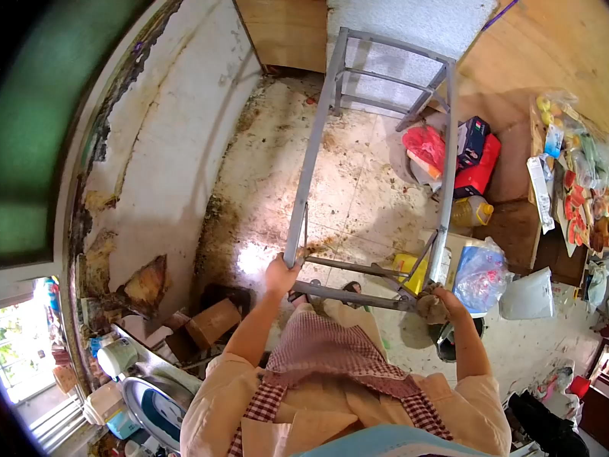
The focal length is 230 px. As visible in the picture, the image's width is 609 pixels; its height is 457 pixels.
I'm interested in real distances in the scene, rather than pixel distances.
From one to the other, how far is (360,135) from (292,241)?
92.7cm

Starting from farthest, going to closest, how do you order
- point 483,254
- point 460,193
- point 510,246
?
point 460,193, point 510,246, point 483,254

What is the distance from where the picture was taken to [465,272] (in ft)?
2.428

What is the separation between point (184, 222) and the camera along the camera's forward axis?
43.59 inches

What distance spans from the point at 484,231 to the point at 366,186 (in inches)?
28.51

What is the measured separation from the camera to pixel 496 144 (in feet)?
3.004

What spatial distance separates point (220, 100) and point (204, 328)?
1125 millimetres

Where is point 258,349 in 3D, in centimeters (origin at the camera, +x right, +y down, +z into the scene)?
(-9.5, 23.5, 40.9)

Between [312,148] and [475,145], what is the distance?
93.3 cm

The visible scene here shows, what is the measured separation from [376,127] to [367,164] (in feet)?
0.830

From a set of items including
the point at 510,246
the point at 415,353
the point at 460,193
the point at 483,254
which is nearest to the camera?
the point at 483,254

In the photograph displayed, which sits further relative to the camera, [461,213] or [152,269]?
[461,213]

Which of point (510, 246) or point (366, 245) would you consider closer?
point (510, 246)

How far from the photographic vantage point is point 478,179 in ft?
3.061

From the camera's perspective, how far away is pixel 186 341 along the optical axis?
87.2cm

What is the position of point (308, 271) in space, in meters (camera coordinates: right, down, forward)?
(0.018, 0.237, 1.286)

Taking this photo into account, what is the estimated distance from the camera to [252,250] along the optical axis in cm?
129.7

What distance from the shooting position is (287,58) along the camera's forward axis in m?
1.141

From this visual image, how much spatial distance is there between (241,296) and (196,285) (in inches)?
13.68

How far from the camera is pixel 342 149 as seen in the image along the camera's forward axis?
4.096ft

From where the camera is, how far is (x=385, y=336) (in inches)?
47.64

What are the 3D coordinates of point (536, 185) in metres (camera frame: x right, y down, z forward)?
(0.830, -0.166, 0.518)

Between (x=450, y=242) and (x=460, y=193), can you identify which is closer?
(x=450, y=242)
